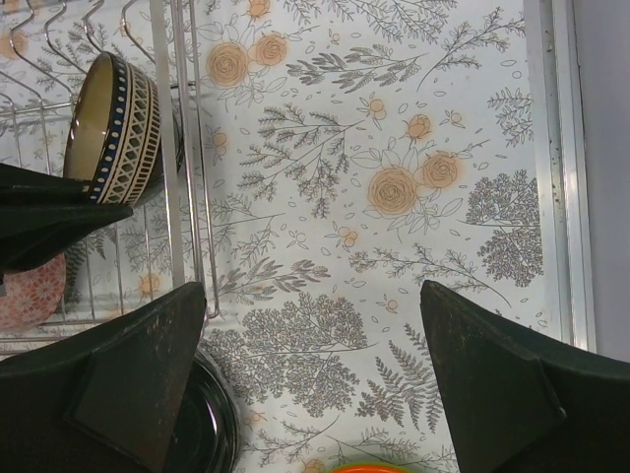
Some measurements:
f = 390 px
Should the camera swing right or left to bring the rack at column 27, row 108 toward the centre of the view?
Left
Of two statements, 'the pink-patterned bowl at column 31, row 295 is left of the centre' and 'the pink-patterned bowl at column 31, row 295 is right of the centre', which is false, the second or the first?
The second
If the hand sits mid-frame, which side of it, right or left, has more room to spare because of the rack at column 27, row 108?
Right
